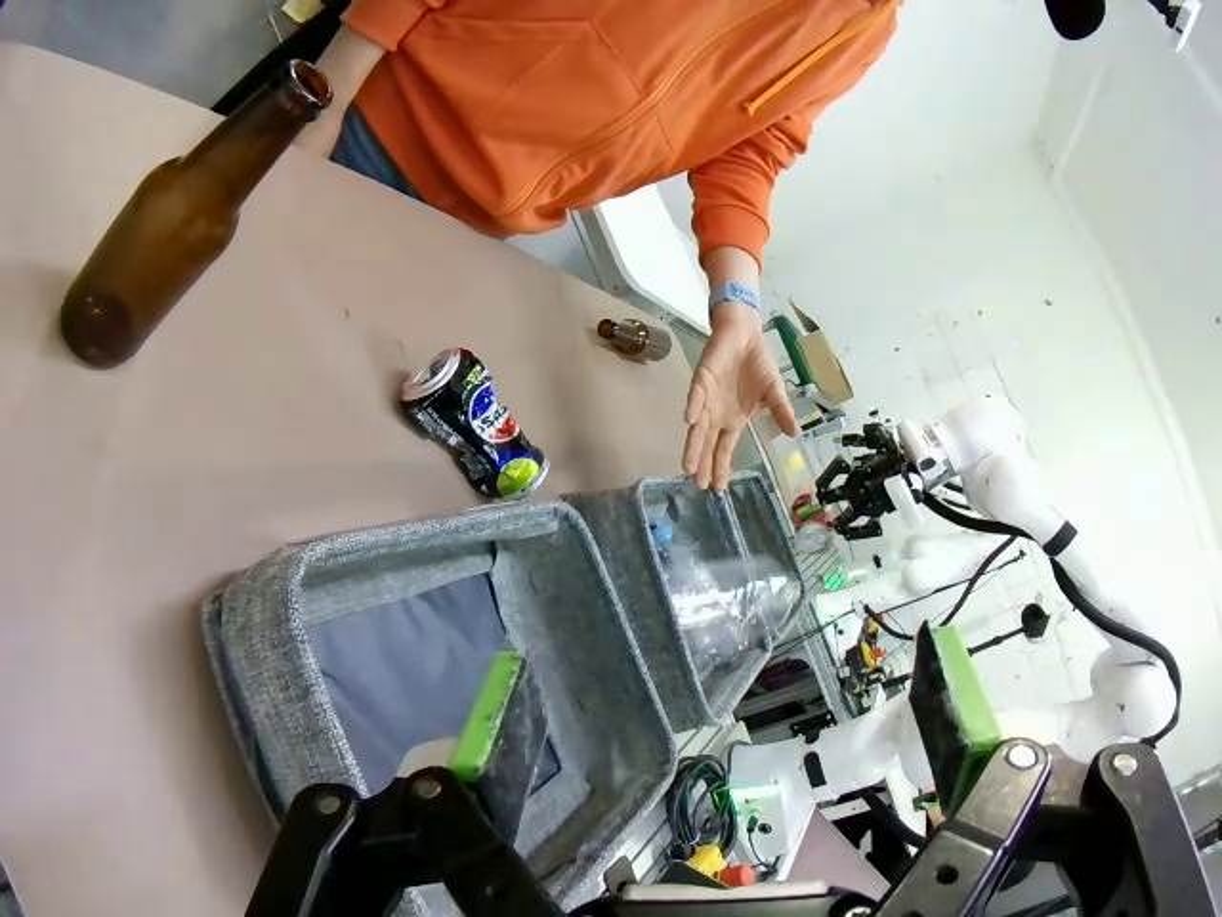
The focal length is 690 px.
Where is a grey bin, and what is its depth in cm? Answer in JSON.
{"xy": [537, 553], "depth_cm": 52.8}
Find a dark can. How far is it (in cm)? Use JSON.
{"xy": [451, 402], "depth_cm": 51.1}
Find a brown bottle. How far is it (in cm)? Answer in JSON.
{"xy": [176, 224], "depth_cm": 23.9}
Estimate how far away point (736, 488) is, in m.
1.110
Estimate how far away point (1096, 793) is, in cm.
8.1
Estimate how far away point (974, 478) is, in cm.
85.9
